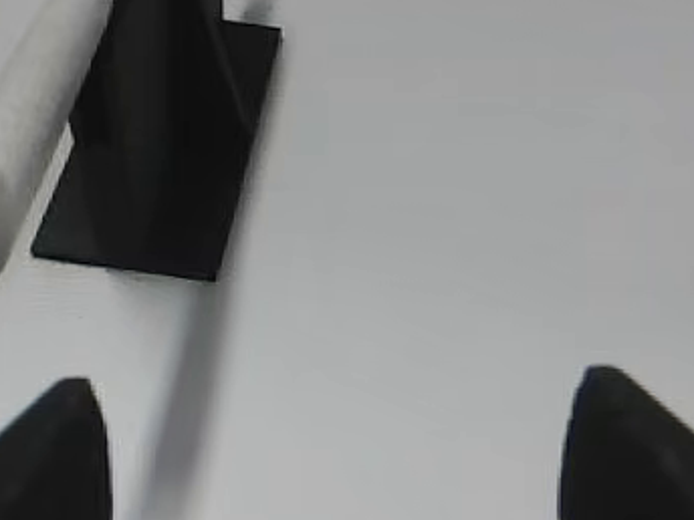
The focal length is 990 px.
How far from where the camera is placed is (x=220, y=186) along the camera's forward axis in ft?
1.431

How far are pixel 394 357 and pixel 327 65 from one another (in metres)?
0.167

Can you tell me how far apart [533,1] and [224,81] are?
19.4 centimetres

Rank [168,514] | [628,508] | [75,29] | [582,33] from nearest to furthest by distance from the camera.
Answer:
[628,508] → [75,29] → [168,514] → [582,33]

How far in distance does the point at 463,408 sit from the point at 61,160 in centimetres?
20.8

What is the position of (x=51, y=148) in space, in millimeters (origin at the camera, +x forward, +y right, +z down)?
(286, -85, -32)

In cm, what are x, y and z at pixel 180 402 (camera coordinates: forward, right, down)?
(38.2, -6.4, 5.5)

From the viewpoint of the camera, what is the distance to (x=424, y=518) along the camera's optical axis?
0.362 m

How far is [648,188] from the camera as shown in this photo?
45.8cm

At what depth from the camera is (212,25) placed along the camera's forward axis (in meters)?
0.409

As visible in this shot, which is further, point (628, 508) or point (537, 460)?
point (537, 460)

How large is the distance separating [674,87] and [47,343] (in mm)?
325

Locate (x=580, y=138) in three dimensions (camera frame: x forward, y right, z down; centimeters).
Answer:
(47.4, 11.2, -5.9)

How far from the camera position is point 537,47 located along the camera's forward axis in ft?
1.671

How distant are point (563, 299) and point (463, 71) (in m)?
0.138

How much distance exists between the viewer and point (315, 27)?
1.663 feet

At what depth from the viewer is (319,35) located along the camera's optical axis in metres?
0.503

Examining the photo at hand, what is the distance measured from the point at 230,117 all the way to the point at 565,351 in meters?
0.179

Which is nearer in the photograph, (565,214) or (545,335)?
(545,335)

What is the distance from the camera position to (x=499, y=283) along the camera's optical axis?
422 mm

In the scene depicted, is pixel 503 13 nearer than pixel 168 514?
No

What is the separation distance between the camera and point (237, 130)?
44.9cm

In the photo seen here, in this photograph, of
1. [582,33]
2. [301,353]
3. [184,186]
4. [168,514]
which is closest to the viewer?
[168,514]
